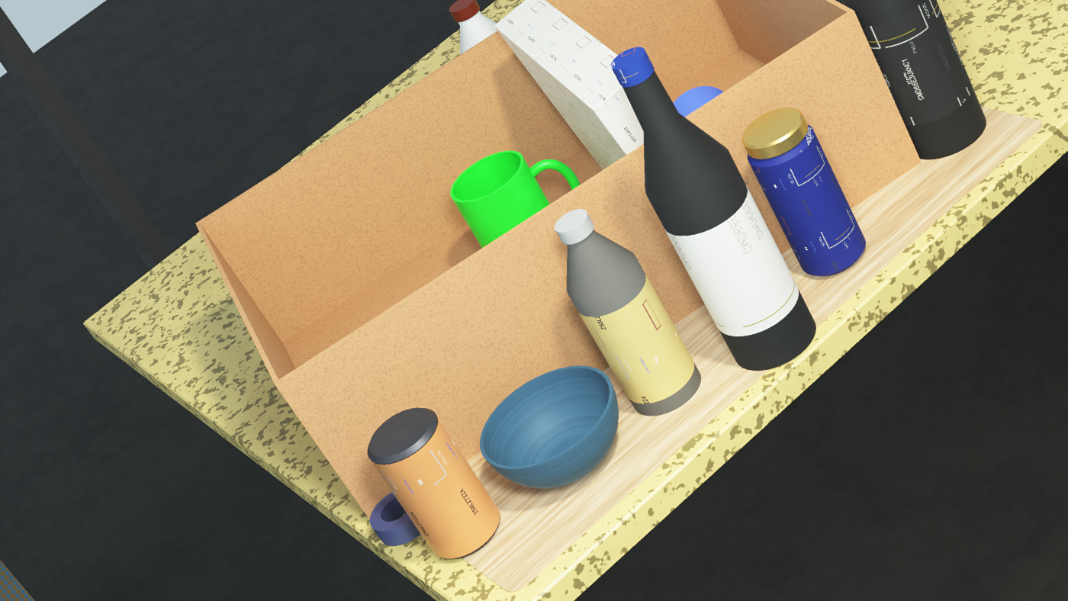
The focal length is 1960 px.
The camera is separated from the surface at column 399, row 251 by 2.10 m.
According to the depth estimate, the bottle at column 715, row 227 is 1.58 m from the camera.
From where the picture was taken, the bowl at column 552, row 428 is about 1.72 m away.
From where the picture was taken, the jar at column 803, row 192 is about 1.67 m away.
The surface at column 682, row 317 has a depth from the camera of 1.78 m.
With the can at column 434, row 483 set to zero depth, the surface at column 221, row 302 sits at 0.65 m.
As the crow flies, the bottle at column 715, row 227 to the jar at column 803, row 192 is 0.13 m.
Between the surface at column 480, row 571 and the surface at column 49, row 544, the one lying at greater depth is the surface at column 49, row 544.
